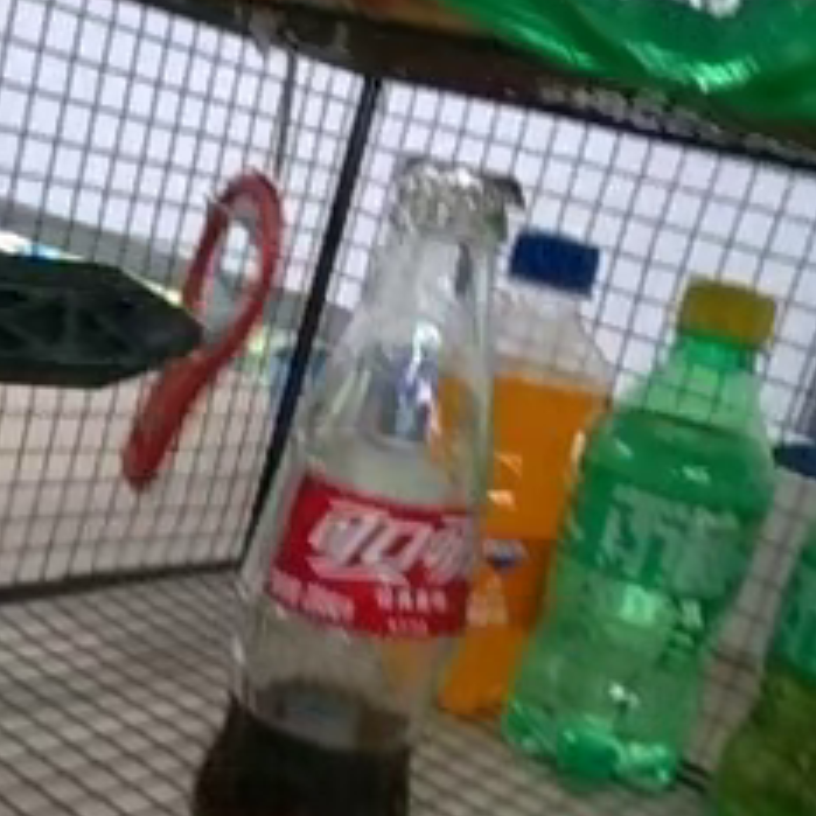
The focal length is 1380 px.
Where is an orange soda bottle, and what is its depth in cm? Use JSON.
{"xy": [548, 390], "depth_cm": 43.3}
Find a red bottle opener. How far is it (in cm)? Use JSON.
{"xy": [243, 204], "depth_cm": 35.2}
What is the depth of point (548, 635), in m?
0.436
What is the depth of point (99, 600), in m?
0.487
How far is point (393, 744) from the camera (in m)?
0.321
